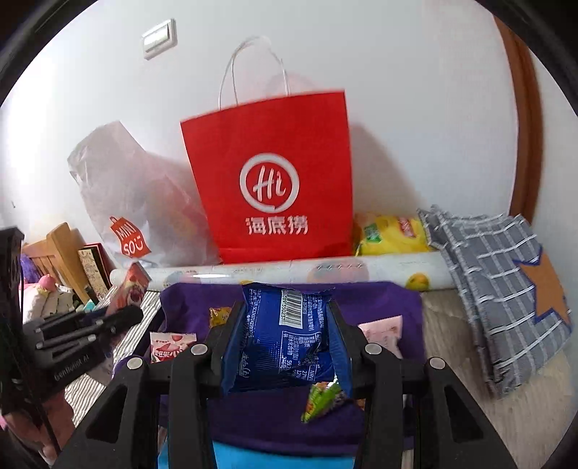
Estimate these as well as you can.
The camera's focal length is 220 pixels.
**Question:** Determine whether the point at (127, 312) or the point at (450, 306) is closer to the camera.
**Answer:** The point at (127, 312)

**Question:** For the log: distance between the point at (267, 276) and the point at (218, 77)?
**Answer:** 376 mm

**Question:** between the point at (311, 129) and the point at (206, 282) which is further from camera
**Answer:** The point at (206, 282)

**Question:** From the camera, how far is the point at (218, 77)?
**Answer:** 309 mm

**Question:** How far does the camera sit from the point at (138, 105)?
**Answer:** 342 mm

**Question:** Checking: how far is the point at (206, 282) from the point at (450, 306)?
**Answer:** 369 mm

**Question:** Depth to the point at (267, 276), please.
**Answer:** 309 mm

